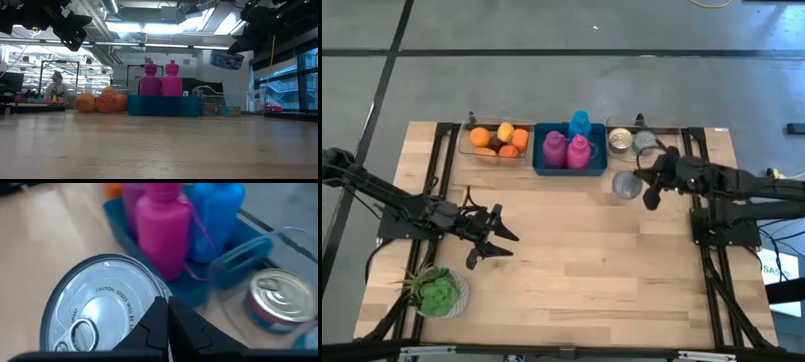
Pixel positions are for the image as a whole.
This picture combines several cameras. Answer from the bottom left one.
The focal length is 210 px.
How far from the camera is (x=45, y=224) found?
1.497 ft

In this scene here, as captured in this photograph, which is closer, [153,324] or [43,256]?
[153,324]

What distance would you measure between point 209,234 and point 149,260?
9.6 centimetres

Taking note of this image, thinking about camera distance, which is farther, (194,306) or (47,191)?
(47,191)

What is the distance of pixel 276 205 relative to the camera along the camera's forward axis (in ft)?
6.67

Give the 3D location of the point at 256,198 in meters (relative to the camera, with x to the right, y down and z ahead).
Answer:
(0.964, -0.731, 2.108)

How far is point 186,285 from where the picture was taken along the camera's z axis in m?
0.35

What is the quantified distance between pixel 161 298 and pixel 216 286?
0.731 ft

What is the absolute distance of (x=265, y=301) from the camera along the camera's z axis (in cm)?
29.1

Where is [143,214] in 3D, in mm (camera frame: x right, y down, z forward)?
(-20, -75, 267)

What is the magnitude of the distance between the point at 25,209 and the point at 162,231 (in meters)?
0.41

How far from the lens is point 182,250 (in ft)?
1.02

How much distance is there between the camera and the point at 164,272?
1.081ft

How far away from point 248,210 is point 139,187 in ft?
6.30

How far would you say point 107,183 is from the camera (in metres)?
0.43

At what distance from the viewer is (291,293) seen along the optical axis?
0.30 meters

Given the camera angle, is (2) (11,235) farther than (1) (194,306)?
Yes

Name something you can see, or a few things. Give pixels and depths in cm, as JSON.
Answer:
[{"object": "can", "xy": [101, 313], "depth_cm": 12.5}]
